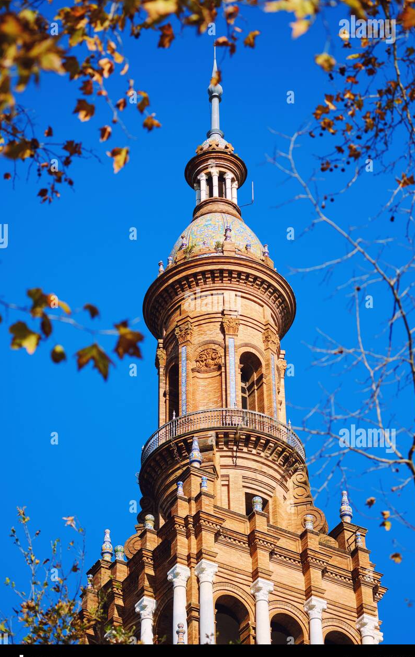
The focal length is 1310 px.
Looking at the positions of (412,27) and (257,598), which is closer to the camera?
(412,27)

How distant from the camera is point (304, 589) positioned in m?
45.3

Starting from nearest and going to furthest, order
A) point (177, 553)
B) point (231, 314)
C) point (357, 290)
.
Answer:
point (357, 290)
point (177, 553)
point (231, 314)

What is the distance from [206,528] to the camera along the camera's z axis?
44.0 meters

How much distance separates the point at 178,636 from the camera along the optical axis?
1488 inches

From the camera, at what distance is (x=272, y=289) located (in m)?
54.9

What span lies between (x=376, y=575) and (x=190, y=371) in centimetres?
1087

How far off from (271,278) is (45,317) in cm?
4092

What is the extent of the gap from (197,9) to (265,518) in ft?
106

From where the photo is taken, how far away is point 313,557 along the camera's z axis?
45871 millimetres

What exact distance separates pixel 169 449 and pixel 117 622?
7.20 meters

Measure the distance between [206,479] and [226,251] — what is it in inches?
490

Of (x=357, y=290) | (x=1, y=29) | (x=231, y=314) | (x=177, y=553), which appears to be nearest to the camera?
(x=1, y=29)

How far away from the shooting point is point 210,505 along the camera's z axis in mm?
44820

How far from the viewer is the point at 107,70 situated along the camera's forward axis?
17126mm

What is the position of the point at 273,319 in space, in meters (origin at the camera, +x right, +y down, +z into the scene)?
(2.75, -0.36, 54.71)

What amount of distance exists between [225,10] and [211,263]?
38.8m

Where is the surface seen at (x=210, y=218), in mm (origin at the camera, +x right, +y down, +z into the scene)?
(117, -4904, 58244)

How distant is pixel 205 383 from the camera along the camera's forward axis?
5153 centimetres

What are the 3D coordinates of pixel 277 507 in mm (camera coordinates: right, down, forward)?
(2612, 6688, 48873)

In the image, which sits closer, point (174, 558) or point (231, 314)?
point (174, 558)

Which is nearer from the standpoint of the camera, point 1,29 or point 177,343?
point 1,29

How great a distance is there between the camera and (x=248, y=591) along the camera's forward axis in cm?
4397
